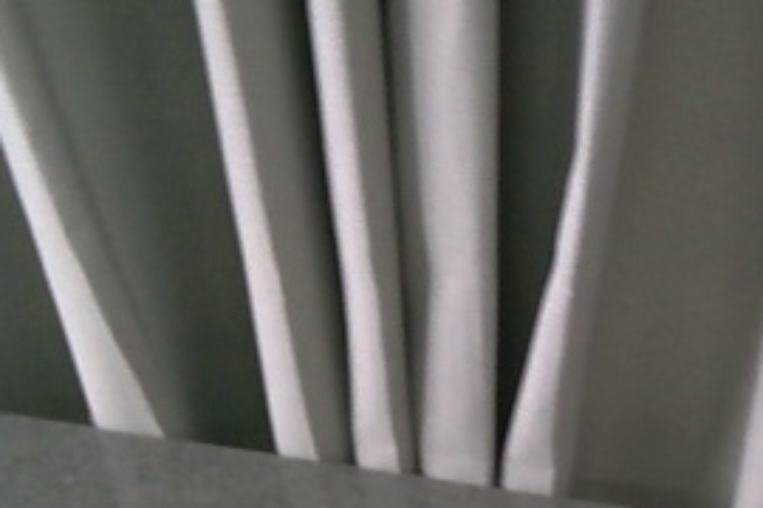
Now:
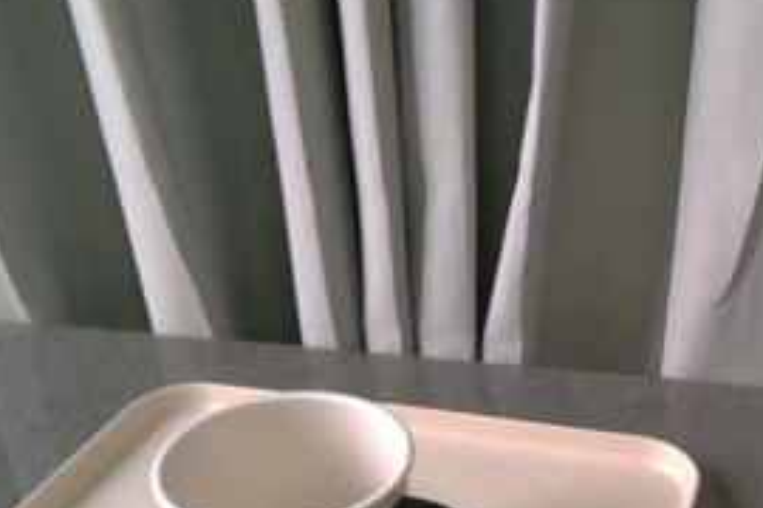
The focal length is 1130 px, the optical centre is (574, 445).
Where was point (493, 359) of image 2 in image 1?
[516, 487]
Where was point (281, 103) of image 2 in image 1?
[236, 161]
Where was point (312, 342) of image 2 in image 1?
[286, 450]
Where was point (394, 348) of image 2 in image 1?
[389, 465]
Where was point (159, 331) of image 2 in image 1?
[98, 423]
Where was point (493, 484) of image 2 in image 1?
out of view
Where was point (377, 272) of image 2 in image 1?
[367, 374]
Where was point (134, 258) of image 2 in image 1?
[66, 331]
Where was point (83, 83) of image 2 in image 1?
out of view
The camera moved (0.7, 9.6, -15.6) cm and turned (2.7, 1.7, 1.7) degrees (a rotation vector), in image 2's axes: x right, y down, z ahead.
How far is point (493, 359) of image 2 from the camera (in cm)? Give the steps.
Same point in image 1: (516, 487)
Lens distortion: small
Corrected for the turn = (516, 487) rotated by (-2.7, -1.7, -1.7) degrees = (484, 543)
Disparity in y = 543 - 359 = 184 px
Pixels from centre = 543 - 445 = 98 px
Depth = (focal length * move down - pixels from centre * move ahead) / disparity = (1130 * 9.6 - 98 * (-15.6)) / 184 = (10848 - (-1528.8)) / 184 = 12376.8 / 184 = 67.3 cm
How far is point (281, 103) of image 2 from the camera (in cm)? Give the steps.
Same point in image 1: (236, 161)
Lens distortion: small
Corrected for the turn = (236, 161) rotated by (-2.7, -1.7, -1.7) degrees = (195, 225)
Disparity in y = 225 - 103 = 122 px
Pixels from centre = 225 - 445 = -220 px
Depth = (focal length * move down - pixels from centre * move ahead) / disparity = (1130 * 9.6 - (-220) * (-15.6)) / 122 = (10848 - 3432) / 122 = 7416 / 122 = 60.8 cm
